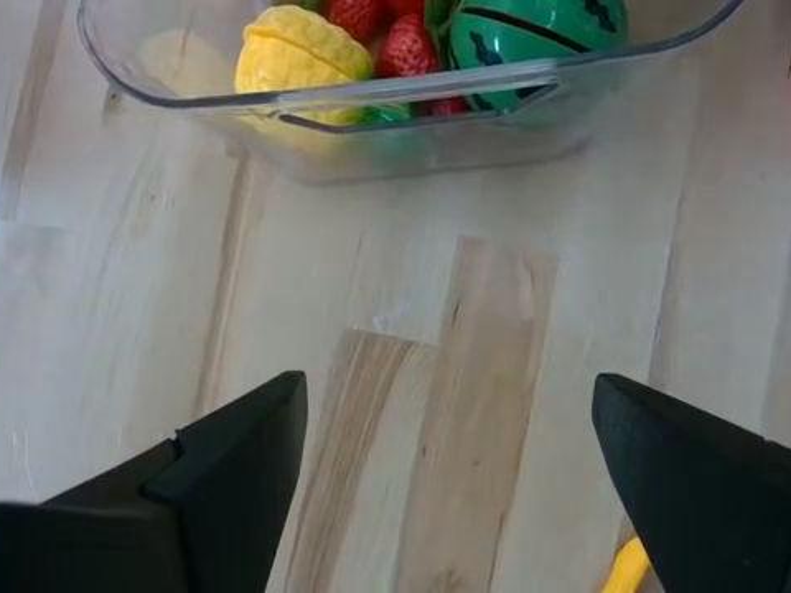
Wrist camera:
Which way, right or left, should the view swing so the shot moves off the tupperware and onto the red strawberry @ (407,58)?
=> right
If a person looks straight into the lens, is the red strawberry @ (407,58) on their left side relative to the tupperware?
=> yes
